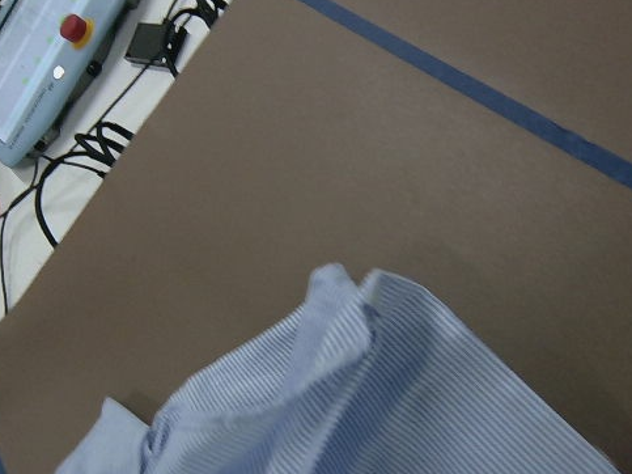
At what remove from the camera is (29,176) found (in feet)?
2.336

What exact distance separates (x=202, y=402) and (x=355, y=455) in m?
0.106

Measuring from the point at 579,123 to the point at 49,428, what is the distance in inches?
15.22

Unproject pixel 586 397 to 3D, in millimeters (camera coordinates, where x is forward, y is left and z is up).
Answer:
(253, -115, -68)

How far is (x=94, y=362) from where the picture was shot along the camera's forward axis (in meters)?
0.414

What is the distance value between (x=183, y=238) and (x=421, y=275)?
0.173 meters

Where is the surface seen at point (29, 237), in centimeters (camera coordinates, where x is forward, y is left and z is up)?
(67.8, 32.0, -0.1)

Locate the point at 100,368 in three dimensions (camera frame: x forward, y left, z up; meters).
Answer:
(0.410, 0.147, -0.090)

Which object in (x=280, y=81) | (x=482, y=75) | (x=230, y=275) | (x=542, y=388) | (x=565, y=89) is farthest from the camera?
(x=280, y=81)

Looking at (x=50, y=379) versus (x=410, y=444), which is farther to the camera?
(x=50, y=379)

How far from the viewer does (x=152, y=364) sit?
1.265 feet

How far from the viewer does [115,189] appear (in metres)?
0.458

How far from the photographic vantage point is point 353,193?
0.346 m

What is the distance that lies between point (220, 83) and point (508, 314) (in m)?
0.262

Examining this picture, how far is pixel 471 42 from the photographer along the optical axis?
1.104 feet

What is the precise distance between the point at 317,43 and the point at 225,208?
0.121m

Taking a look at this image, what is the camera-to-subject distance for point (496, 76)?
0.322m

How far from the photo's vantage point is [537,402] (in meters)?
0.246

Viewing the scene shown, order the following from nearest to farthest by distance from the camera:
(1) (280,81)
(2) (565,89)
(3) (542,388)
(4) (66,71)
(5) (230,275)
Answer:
(3) (542,388)
(2) (565,89)
(5) (230,275)
(1) (280,81)
(4) (66,71)

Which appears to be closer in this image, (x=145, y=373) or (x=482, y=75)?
(x=482, y=75)

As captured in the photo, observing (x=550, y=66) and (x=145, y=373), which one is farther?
(x=145, y=373)

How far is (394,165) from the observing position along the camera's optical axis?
1.107ft

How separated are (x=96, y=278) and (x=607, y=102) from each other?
1.137 feet
